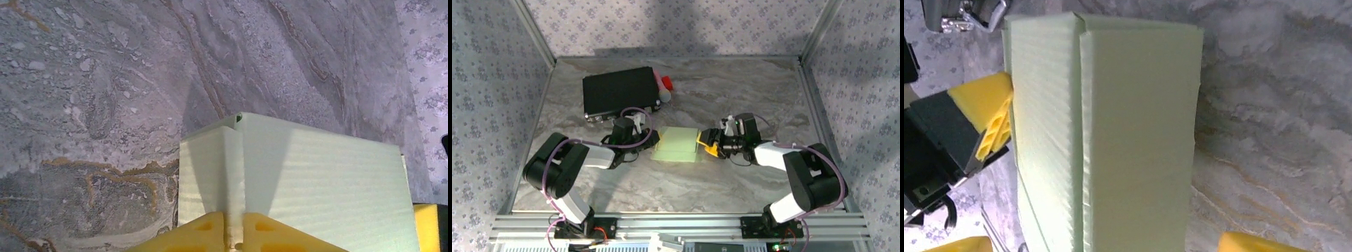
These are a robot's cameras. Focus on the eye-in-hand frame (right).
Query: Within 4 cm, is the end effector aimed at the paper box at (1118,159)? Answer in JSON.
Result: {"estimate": true}
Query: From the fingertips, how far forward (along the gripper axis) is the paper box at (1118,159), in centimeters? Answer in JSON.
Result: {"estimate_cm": 1.5}
